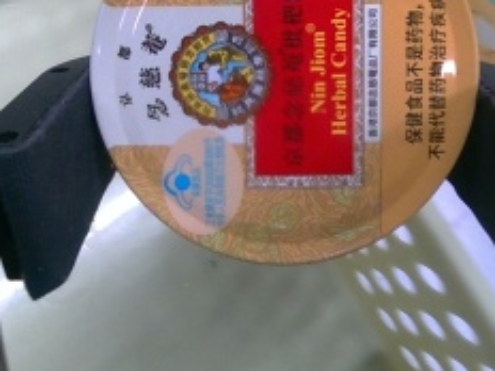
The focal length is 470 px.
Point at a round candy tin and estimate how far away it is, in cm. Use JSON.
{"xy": [284, 56], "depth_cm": 7.6}
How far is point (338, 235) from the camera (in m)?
0.076
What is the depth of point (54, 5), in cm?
21.5
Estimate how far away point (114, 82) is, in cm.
7.6
